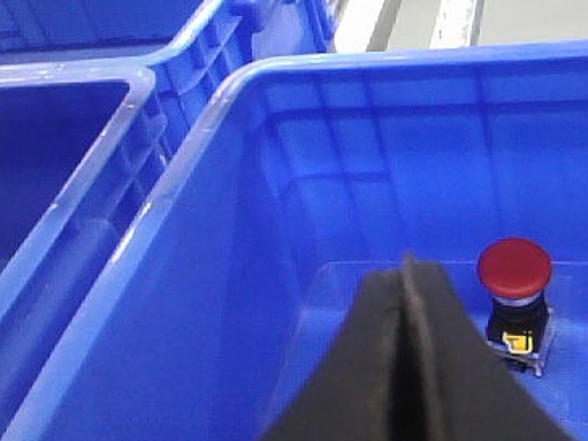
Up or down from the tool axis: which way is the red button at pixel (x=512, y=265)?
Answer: down
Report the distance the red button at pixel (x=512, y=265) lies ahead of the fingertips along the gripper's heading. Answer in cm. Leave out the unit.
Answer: 25.2
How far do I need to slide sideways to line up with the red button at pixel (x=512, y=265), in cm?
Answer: right 6.1
